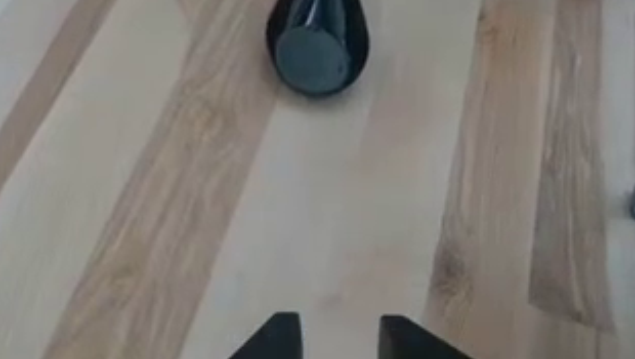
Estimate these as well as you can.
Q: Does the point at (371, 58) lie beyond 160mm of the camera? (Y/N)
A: Y
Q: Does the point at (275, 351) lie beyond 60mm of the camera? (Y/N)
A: Y
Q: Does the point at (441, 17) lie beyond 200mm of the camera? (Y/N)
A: Y
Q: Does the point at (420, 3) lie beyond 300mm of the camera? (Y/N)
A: Y
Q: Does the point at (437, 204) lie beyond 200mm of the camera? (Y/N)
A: Y
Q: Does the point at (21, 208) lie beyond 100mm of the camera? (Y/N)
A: Y
